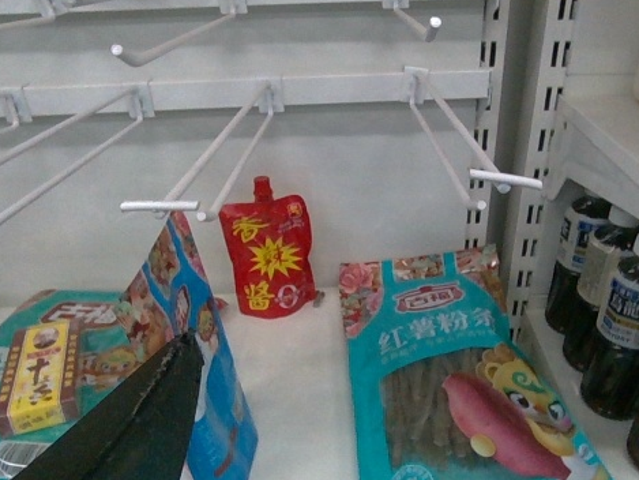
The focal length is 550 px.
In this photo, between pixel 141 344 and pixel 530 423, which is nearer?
pixel 141 344

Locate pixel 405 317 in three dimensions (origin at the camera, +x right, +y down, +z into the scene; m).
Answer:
(0.093, 0.084, 0.588)

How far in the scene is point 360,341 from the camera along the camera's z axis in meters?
0.590

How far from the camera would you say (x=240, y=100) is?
22.21 inches

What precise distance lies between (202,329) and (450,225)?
358mm

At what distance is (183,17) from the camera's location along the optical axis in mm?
544

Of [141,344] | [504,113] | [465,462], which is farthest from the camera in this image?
[504,113]

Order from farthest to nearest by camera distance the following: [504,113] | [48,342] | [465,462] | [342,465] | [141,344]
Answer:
1. [504,113]
2. [48,342]
3. [342,465]
4. [465,462]
5. [141,344]

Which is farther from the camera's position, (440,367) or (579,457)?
(440,367)

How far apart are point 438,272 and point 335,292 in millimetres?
132

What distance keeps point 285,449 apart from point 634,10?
0.556 meters

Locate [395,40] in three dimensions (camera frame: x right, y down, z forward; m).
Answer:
(0.078, -0.206, 0.555)

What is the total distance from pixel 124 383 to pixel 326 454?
0.436m

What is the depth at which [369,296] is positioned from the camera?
0.651 m

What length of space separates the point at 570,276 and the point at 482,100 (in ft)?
0.770

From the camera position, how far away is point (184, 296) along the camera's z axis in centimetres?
42.2

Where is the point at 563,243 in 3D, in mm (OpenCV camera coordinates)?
(293, 4, 634)

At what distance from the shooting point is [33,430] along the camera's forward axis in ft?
1.518

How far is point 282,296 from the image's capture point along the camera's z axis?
2.145 ft

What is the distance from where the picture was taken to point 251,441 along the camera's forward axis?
493 millimetres

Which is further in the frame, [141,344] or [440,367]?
[440,367]

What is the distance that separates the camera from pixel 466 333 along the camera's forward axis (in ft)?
1.759

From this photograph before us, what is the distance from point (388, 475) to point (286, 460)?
9.6cm
